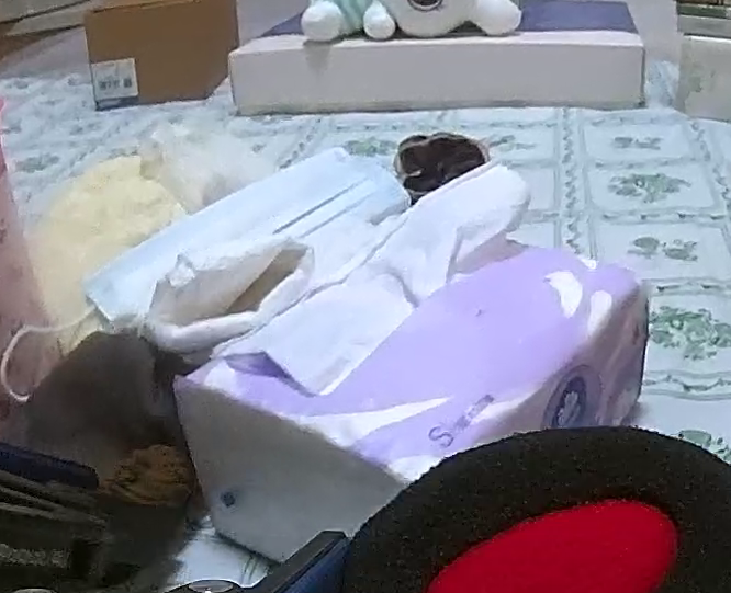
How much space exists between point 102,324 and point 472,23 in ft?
1.45

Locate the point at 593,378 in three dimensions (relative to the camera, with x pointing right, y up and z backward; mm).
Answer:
(72, -26, -253)

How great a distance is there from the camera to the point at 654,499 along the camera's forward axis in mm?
131

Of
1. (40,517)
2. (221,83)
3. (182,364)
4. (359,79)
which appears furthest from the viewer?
(221,83)

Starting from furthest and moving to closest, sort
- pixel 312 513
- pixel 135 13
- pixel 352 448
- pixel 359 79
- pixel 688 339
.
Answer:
pixel 135 13
pixel 359 79
pixel 688 339
pixel 312 513
pixel 352 448

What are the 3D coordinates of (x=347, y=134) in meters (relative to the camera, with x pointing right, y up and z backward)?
(-0.017, 0.126, -0.639)

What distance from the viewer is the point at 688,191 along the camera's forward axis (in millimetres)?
483

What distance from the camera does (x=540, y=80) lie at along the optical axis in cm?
64.8

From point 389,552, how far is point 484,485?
0.02 metres

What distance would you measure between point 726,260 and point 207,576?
30.9 cm

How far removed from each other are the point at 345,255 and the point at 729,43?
482 millimetres

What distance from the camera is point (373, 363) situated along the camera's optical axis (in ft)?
0.74

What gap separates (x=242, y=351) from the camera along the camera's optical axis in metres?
0.24

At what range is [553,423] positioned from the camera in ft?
0.77

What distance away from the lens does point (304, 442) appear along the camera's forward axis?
0.21 m

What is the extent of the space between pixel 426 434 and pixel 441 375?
2.2cm

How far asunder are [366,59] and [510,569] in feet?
1.97

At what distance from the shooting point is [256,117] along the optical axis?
27.75 inches

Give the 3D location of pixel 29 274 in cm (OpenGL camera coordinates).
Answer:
(-15.1, 1.1, -34.6)

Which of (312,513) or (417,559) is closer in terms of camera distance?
(417,559)

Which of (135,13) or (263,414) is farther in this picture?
(135,13)

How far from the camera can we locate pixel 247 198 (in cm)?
42.8
